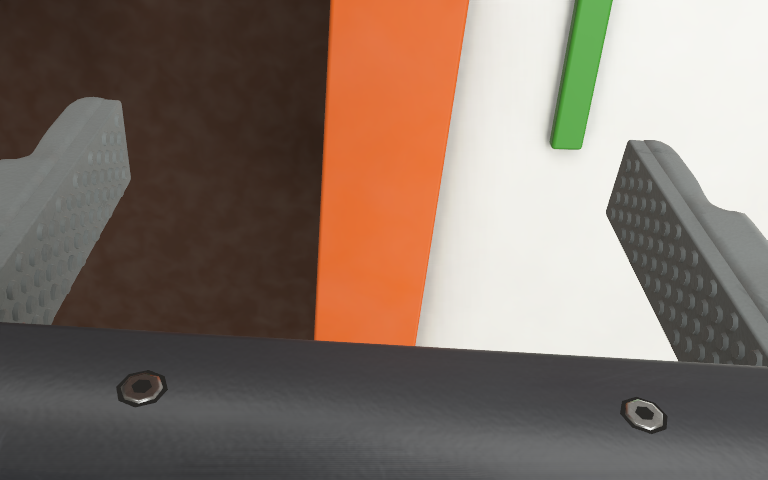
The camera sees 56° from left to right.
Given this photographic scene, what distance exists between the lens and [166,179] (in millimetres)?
1297

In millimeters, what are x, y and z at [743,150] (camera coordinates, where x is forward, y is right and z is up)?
(378, 189, 47)

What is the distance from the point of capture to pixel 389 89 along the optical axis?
33.2 centimetres

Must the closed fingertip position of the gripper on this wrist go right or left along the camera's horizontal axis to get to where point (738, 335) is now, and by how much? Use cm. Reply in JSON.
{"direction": "right", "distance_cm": 5.7}

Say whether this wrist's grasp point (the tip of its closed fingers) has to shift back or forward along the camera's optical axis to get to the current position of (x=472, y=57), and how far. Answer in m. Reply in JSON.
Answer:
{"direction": "forward", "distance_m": 0.184}

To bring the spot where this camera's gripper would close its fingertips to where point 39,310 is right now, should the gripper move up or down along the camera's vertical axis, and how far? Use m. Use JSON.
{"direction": "down", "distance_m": 0.030}

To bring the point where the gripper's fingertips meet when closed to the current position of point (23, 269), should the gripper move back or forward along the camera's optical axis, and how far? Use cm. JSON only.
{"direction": "back", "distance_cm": 5.3}

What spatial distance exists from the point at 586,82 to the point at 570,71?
0.01 meters

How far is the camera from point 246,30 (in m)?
1.15

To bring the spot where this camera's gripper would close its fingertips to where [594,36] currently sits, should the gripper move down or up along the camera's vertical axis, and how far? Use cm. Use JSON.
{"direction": "up", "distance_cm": 7.6}

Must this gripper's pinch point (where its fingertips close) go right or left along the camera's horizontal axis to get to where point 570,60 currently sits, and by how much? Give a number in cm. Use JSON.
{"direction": "right", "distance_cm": 9.0}

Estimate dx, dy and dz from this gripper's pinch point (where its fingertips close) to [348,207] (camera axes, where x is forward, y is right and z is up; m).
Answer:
(0.206, -0.016, -0.002)

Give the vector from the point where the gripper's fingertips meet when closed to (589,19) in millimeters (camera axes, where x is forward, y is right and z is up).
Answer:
(166, 96, 83)

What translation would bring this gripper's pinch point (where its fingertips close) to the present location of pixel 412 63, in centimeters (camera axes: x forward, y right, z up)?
(16.3, 1.5, 6.2)

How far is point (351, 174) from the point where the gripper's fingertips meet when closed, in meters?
0.20

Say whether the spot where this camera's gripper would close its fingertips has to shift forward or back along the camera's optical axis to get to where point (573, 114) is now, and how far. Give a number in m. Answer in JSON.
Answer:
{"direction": "forward", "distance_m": 0.193}

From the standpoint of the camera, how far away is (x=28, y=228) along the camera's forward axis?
0.11 m

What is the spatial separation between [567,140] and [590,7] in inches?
2.63

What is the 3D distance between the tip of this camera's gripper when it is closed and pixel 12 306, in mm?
82
